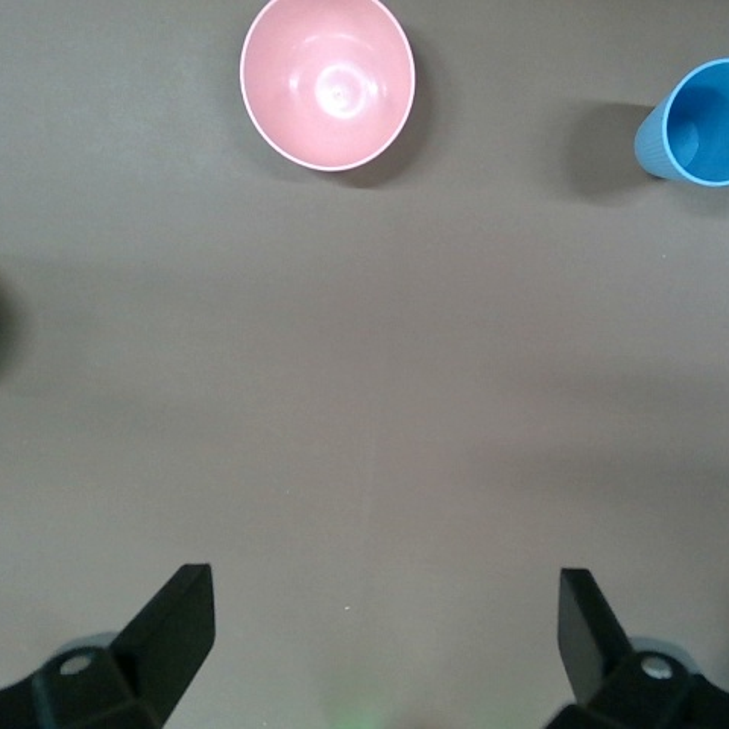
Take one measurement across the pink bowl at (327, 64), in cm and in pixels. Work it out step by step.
Actual size ≈ 13.4 cm
Opposite edges: (242, 85), (413, 85)
Size in the image = 413 - 242 = 171 px
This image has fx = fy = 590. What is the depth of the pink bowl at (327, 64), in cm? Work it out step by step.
Distance from the camera = focal length * actual size / size in the image = 590 * 13.4 / 171 = 46.2 cm
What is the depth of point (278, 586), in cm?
61.5
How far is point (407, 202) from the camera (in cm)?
52.0
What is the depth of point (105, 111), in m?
0.51
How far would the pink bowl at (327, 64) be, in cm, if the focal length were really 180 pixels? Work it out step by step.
Distance from the camera = focal length * actual size / size in the image = 180 * 13.4 / 171 = 14.1 cm
